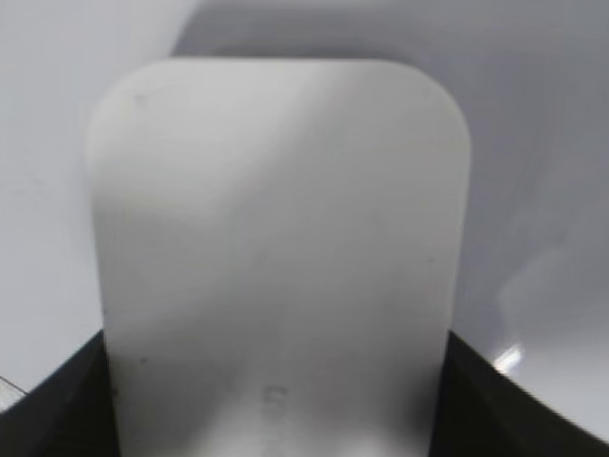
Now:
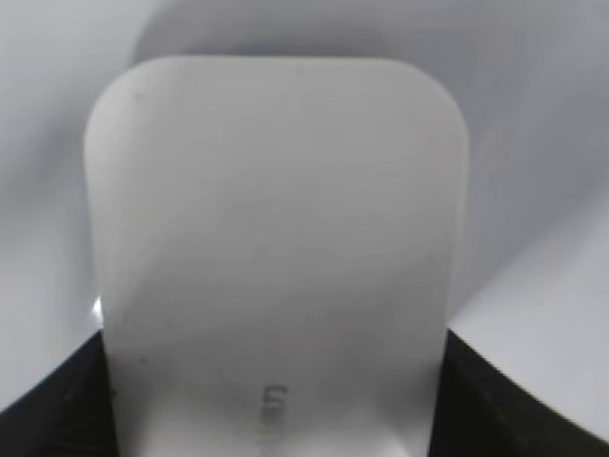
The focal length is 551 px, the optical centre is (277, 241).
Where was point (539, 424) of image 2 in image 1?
on the gripper
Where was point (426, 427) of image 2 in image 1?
moved
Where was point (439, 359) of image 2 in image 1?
on the gripper
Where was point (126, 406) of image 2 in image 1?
on the gripper
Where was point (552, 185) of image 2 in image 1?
out of view
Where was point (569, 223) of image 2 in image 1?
out of view
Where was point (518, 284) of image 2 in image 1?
out of view
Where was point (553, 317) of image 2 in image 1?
out of view
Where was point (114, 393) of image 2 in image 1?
on the gripper
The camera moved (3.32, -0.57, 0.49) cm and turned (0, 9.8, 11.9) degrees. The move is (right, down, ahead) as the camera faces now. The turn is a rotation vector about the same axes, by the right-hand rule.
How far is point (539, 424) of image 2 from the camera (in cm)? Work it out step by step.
In image 1: it moves with the camera, so can't triangulate
Estimated depth ≈ 7.8 cm
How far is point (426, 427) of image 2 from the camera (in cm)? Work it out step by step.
In image 1: it moved, so can't triangulate
Estimated depth ≈ 10.3 cm
